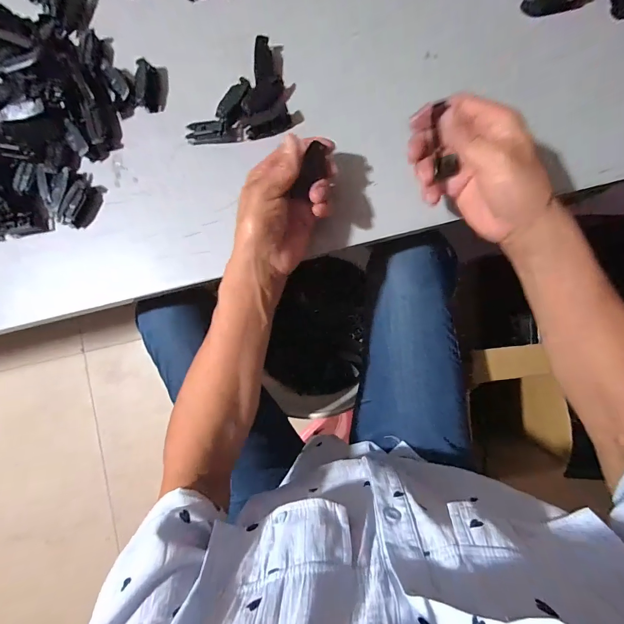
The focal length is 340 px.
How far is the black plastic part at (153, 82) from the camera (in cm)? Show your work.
Opposite edges: (149, 63), (149, 112)
Real size: about 5.2 cm
Size in pixels = 112 - 63 = 49 px
Distance from the camera = focal length * real size / size in pixels = 340 * 5.2 / 49 = 36.1 cm
